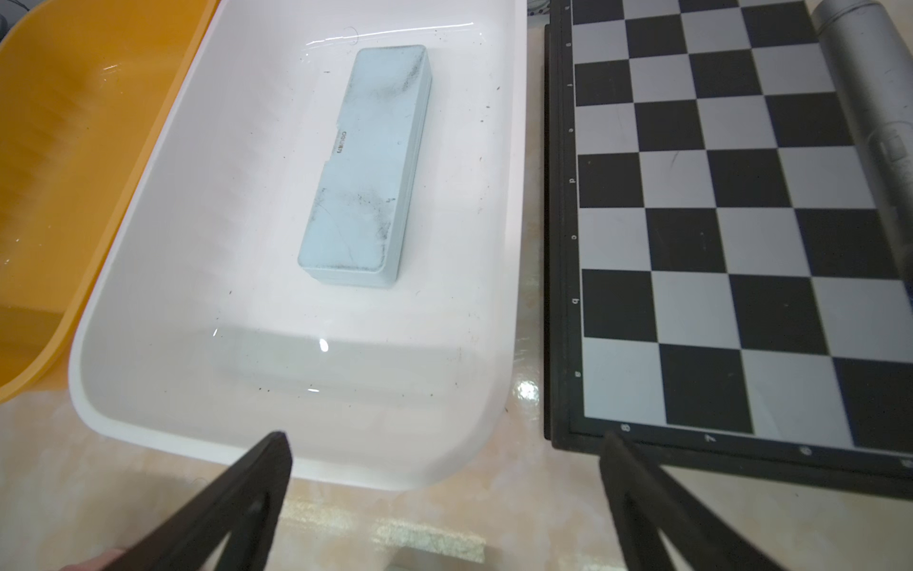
Can you confirm the jaws are lined up with the light blue pencil case seen at column 366, row 168 to within 3.7 cm? Answer: no
How far forward along the approach axis does the light blue pencil case seen at column 366, row 168 sit relative to the gripper's fingertips? Answer: About 17.7 cm, forward only.
